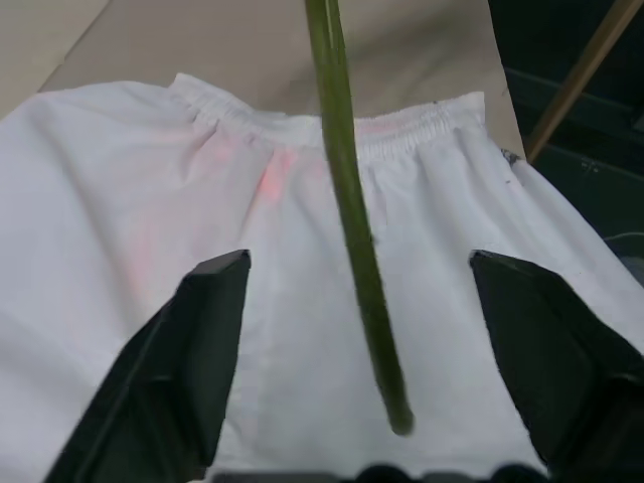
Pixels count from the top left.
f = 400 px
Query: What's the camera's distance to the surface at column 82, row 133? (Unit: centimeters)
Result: about 23.7 cm
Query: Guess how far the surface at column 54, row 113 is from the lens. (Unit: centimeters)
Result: about 23.7 cm
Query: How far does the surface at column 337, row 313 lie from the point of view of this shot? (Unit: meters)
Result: about 0.199 m
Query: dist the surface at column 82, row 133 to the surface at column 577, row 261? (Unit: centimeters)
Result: about 29.0 cm
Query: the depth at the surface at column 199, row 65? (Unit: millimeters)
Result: about 334 mm
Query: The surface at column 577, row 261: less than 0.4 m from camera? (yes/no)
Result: yes
